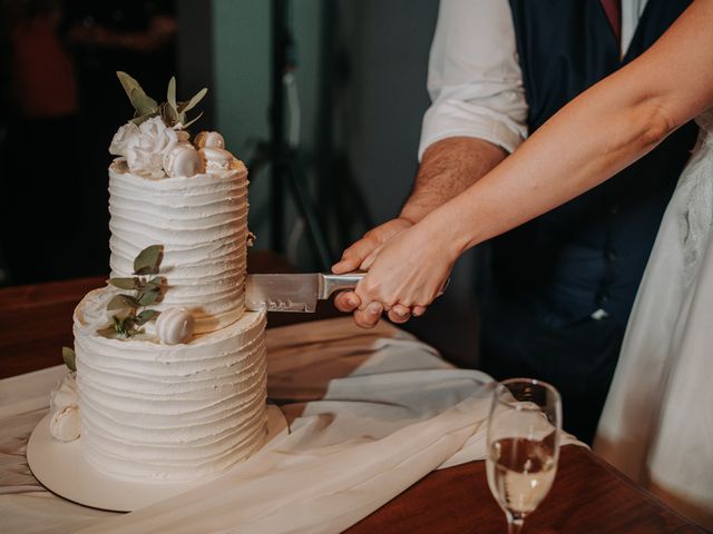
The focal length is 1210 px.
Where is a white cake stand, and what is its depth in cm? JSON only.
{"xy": [98, 485], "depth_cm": 130.9}
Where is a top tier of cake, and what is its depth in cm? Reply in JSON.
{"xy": [185, 238], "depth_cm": 128.8}
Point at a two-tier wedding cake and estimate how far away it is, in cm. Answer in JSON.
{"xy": [167, 309], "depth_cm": 129.7}
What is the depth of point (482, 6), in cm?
180.1
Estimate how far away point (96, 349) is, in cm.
129.0
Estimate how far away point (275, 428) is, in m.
1.432
